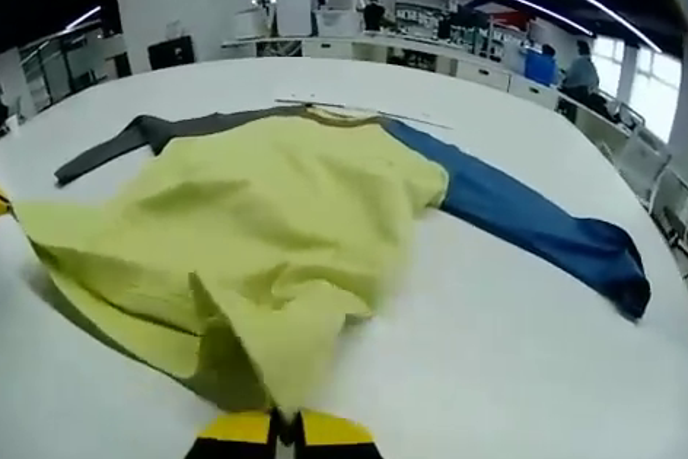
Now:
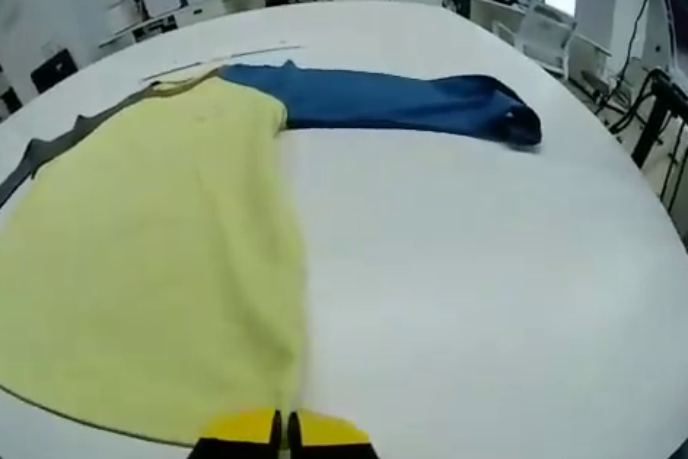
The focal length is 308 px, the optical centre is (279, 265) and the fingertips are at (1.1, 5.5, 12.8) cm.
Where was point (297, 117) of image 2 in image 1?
[449, 201]
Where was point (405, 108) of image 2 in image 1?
[545, 234]
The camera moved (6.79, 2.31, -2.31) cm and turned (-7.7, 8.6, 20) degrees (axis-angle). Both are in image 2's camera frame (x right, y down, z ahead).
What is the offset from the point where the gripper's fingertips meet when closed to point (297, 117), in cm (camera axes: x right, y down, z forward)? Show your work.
In image 1: (449, 201)
Lens distortion: too large to triangulate
Depth: about 24.4 cm
Right of the camera: about 1.6 cm
Down from the camera: about -12.8 cm
From the fingertips = (right, down, depth) - fingertips = (1.6, -12.8, 24.4) - (1.1, 5.5, 12.8) = (0.5, -18.3, 11.6) cm
Between the fingers? no
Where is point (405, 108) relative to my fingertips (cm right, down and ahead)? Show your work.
In image 1: (545, 234)
Lens distortion: too large to triangulate
Depth: about 23.3 cm
Right of the camera: about 11.3 cm
Down from the camera: about -14.1 cm
From the fingertips = (right, down, depth) - fingertips = (11.3, -14.1, 23.3) - (1.1, 5.5, 12.8) = (10.2, -19.6, 10.5) cm
Between the fingers? no
